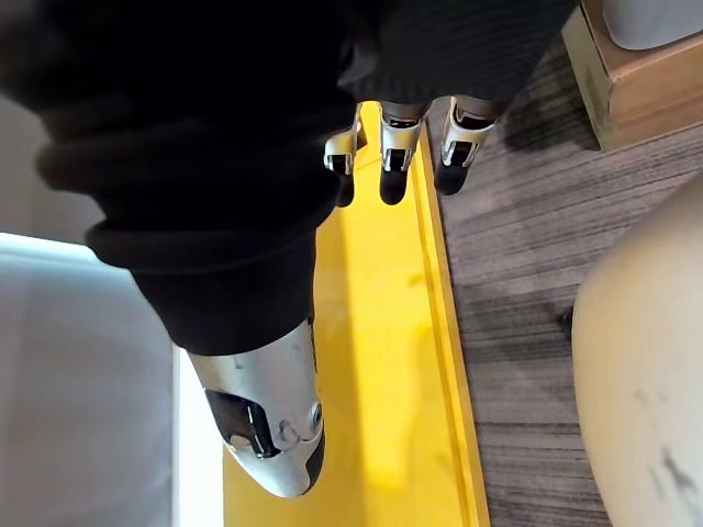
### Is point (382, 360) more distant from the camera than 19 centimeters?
Yep

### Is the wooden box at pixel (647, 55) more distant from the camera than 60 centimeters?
Nope

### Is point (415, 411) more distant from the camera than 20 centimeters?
Yep

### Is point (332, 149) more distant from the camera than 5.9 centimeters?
Yep

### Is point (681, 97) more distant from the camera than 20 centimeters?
Yep

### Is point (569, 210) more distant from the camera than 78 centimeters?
Nope

